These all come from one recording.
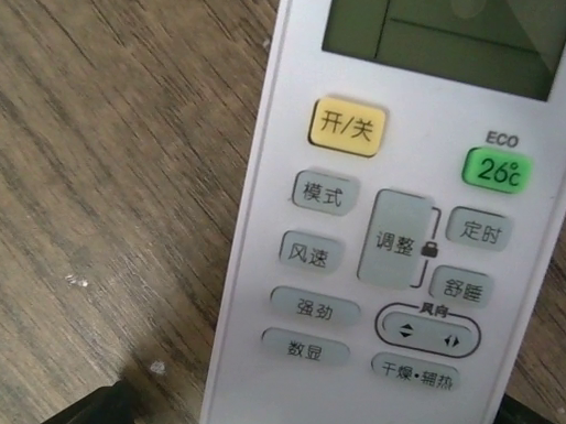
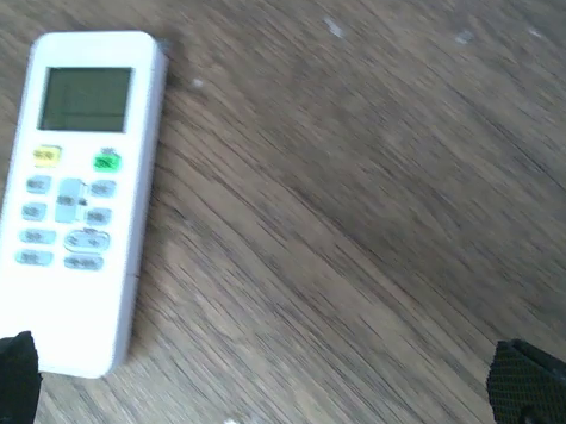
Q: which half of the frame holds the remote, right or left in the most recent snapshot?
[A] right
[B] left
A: B
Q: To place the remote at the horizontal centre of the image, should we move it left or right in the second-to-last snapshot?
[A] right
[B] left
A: B
